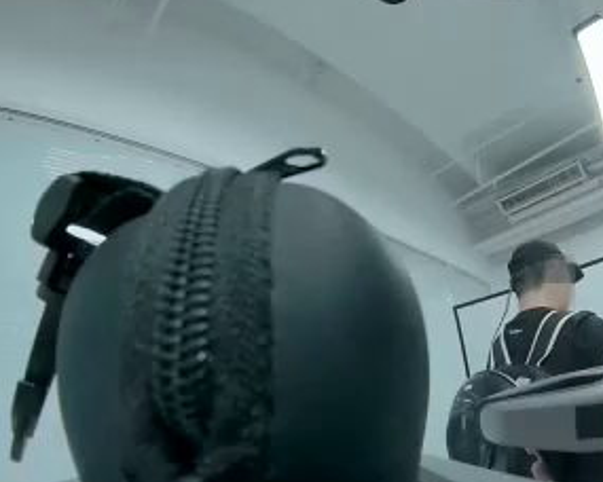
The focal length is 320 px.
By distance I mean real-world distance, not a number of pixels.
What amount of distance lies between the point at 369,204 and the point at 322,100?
0.87 metres

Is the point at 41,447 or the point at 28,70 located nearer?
the point at 41,447

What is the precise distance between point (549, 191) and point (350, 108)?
2047 millimetres

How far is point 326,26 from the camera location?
5.881 ft

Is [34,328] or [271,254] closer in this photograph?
[271,254]

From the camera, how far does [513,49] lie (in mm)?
1892

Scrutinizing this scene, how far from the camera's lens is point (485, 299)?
4.622 feet

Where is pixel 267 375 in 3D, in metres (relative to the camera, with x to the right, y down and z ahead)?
(-0.007, 0.029, 0.065)

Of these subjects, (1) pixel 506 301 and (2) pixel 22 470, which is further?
(1) pixel 506 301

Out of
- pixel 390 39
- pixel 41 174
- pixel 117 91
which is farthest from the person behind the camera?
pixel 390 39

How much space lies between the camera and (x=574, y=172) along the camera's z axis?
8.421ft

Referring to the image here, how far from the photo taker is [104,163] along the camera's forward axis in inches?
44.52

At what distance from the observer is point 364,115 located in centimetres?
250.4

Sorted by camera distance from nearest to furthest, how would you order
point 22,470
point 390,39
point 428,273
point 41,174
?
point 22,470 → point 41,174 → point 390,39 → point 428,273

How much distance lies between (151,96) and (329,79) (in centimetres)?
129.7

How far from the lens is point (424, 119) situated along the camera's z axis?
2.48 m

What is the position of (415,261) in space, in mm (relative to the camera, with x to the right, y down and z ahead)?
(832, 130, 2273)

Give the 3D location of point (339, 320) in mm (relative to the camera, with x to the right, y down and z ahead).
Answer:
(9, 18, 71)

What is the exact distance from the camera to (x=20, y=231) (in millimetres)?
840

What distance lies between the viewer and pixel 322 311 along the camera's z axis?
71mm

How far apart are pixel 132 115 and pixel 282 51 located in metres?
1.19

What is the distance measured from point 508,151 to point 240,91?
2.45m

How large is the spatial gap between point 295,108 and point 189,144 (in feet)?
2.97
